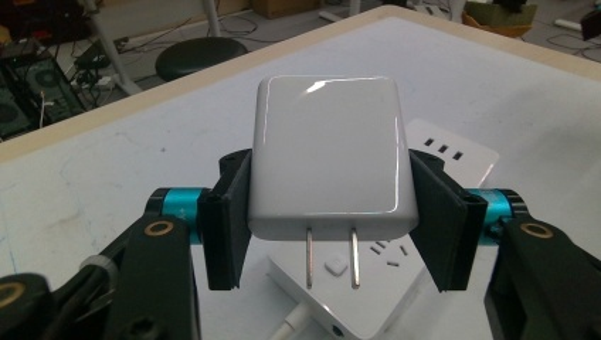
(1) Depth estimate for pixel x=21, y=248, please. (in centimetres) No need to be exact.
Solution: about 25 cm
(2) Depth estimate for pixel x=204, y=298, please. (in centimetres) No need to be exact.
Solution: about 22 cm
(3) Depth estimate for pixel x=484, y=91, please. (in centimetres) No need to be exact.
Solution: about 41 cm
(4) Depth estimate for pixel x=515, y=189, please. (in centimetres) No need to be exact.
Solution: about 29 cm
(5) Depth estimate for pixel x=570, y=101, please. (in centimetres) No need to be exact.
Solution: about 39 cm
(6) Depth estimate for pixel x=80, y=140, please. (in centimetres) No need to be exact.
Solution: about 35 cm
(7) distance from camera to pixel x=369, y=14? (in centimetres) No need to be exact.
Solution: about 62 cm
